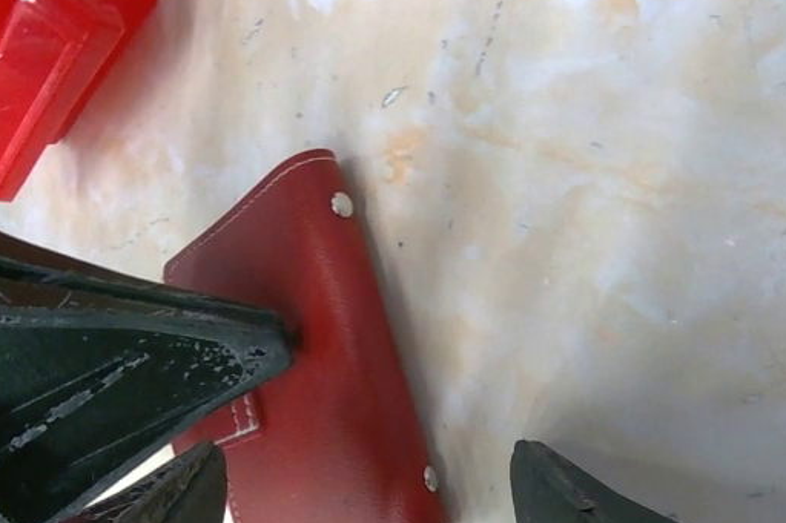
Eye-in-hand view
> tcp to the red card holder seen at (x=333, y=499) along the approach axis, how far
Approx. 0.005 meters.
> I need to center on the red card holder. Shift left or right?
Left.
